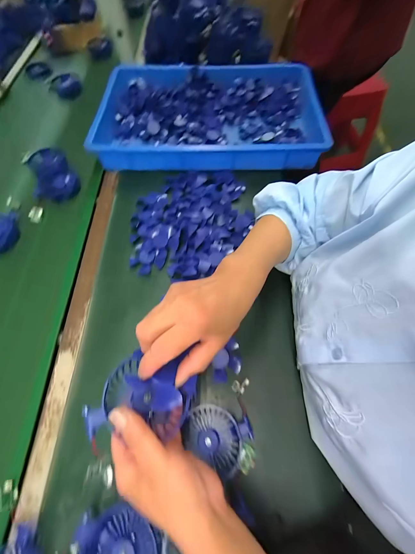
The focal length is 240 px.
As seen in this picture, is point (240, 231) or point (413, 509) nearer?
point (413, 509)

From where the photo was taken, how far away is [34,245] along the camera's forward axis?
1.819 ft

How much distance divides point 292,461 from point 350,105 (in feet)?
4.580

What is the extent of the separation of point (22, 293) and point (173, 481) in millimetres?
486

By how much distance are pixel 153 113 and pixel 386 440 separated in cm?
75.7

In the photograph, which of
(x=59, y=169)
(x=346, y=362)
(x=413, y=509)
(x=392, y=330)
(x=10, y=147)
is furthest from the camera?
(x=10, y=147)

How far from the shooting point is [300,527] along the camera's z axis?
0.299 meters

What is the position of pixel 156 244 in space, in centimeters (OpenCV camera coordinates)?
(-10.3, -6.6, 49.2)

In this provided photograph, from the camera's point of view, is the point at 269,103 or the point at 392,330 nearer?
the point at 392,330

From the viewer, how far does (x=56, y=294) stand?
0.535 metres

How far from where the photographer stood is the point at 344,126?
4.014 feet

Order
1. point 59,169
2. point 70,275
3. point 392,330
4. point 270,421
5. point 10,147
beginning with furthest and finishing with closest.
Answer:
1. point 10,147
2. point 59,169
3. point 70,275
4. point 270,421
5. point 392,330

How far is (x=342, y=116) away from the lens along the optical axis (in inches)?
45.55

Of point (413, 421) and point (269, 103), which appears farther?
point (269, 103)

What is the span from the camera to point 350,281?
0.906ft

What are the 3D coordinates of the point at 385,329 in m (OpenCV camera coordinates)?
(0.176, 0.052, 0.241)

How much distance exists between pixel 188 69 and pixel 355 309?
763 mm

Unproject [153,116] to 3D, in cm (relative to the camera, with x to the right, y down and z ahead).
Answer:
(-14.0, -41.1, 62.5)

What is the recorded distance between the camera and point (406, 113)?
109.0cm

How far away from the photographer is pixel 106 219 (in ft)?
1.876

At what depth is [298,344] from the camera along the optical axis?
12.83 inches

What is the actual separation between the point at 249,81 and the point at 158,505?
34.79 inches

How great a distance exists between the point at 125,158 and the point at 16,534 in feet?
2.103
